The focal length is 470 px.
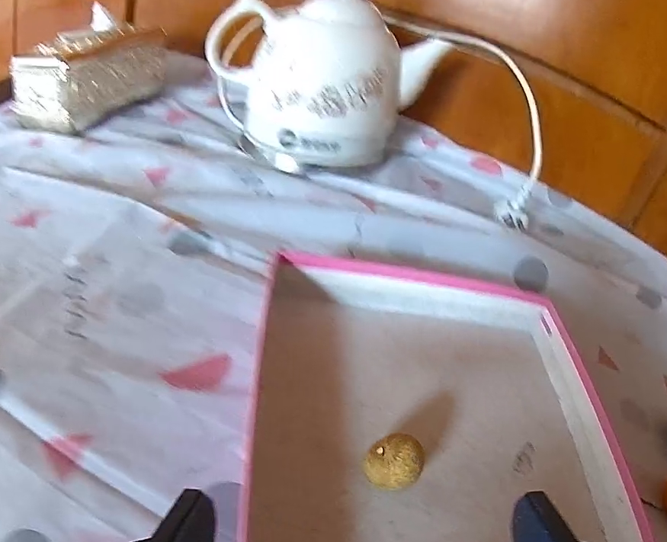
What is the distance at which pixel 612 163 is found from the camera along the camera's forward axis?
0.460 m

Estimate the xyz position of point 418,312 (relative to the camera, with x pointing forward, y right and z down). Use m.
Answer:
(0.299, 0.055, 0.027)

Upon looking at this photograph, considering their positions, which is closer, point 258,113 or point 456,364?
point 456,364

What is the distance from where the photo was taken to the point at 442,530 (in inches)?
7.12

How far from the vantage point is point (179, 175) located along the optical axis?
391mm

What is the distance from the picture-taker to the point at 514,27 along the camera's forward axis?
1.437 feet

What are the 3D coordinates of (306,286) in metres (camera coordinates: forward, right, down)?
(0.285, -0.017, 0.009)

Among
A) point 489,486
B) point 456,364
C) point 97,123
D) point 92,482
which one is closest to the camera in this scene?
point 92,482

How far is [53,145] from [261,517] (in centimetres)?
43.7

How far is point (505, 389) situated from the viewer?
0.260 m

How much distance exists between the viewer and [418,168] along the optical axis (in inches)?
19.86

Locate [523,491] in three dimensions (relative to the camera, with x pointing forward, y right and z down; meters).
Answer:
(0.205, 0.097, 0.109)

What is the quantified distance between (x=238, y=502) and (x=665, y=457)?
287 mm

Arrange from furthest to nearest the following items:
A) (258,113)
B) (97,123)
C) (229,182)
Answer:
(97,123) → (258,113) → (229,182)

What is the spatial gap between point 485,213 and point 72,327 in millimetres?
378

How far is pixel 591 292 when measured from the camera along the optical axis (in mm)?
362

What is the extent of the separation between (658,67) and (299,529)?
537 mm

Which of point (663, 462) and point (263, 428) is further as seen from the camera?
point (663, 462)

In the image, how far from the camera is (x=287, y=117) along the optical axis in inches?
16.34

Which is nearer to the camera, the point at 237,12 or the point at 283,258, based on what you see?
the point at 283,258

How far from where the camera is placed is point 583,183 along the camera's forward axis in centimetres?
48.5

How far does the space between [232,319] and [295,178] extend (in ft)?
0.599

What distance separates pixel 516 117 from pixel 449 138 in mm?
84
